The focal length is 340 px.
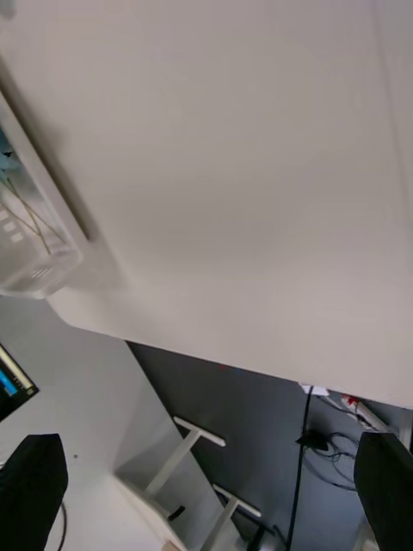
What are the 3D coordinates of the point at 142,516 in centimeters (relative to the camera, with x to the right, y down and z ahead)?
(-47.4, 190.1, 265.5)

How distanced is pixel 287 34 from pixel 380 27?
0.187ft

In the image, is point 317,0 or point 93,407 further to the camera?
point 93,407

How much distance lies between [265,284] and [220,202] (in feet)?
0.326

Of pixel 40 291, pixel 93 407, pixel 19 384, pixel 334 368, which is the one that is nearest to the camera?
pixel 334 368

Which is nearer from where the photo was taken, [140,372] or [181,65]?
[181,65]

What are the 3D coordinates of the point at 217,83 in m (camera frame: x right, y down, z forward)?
(0.012, -0.155, 0.269)

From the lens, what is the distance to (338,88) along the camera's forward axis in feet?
0.721

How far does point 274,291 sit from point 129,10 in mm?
288

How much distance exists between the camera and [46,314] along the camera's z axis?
2264 millimetres

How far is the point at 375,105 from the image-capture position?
0.698ft

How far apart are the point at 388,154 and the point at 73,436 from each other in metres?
2.658

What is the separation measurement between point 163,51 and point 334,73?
0.147 meters

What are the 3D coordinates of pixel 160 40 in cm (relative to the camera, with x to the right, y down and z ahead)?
(-3.5, -19.7, 27.9)

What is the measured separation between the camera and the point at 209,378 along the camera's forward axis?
221.6 centimetres

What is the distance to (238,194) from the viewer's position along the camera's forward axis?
31.9 cm

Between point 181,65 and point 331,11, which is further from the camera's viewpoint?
point 181,65

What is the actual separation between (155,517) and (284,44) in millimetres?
2868

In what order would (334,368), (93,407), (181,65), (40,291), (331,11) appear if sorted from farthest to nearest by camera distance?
1. (93,407)
2. (40,291)
3. (334,368)
4. (181,65)
5. (331,11)

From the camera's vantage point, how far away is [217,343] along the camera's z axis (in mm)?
497

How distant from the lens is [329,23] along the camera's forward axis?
0.669ft

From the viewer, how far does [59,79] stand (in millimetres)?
384

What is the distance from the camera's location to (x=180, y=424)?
2.965 meters
